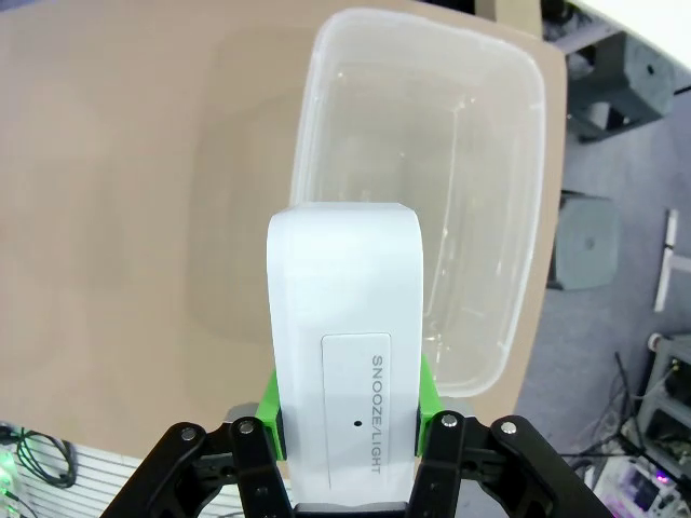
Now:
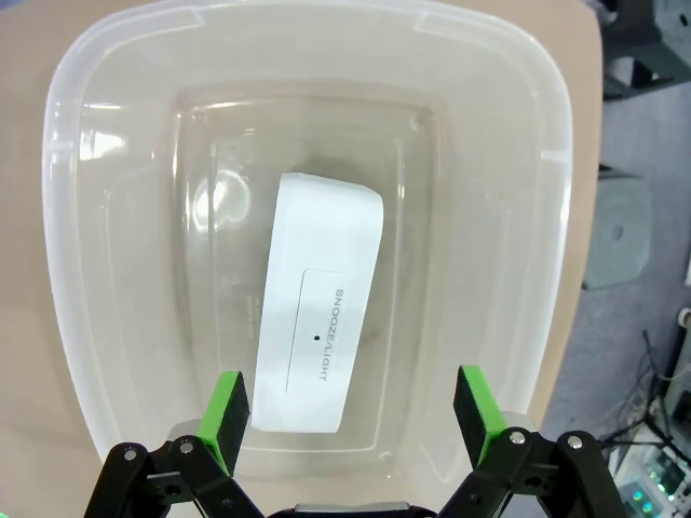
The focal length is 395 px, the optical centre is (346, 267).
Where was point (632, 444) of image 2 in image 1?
[606, 462]
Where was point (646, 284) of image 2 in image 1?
[617, 308]
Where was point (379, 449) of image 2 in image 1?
[432, 315]
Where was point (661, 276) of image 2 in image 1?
[631, 302]
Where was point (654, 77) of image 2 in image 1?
[626, 121]
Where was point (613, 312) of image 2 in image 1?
[587, 332]
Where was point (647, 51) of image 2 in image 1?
[618, 96]
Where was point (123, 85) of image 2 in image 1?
[339, 44]
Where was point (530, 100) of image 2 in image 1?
[527, 82]
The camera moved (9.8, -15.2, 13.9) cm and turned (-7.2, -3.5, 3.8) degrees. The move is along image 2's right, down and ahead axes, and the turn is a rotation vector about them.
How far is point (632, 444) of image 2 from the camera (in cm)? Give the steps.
Same point in image 1: (606, 462)
Lens distortion: too large to triangulate
Depth by eye ≈ 151.5 cm
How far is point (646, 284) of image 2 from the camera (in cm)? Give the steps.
Same point in image 1: (617, 308)
Lens distortion: too large to triangulate
Depth by eye ≈ 129.9 cm
